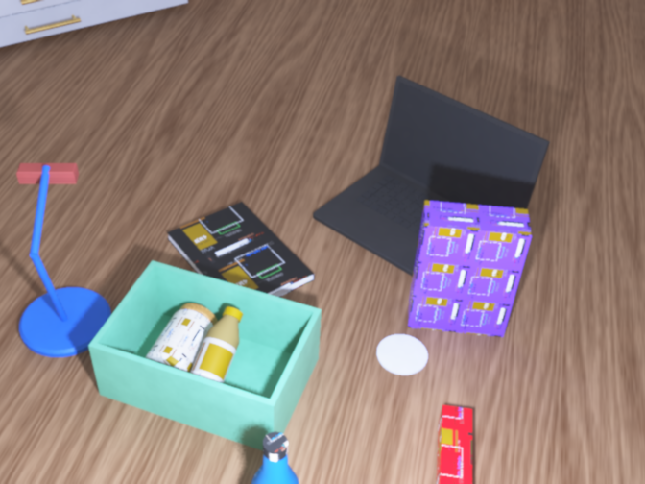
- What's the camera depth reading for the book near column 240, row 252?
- About 1.5 meters.
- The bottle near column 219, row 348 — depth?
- About 1.2 meters.
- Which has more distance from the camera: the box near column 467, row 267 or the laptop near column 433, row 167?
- The laptop.
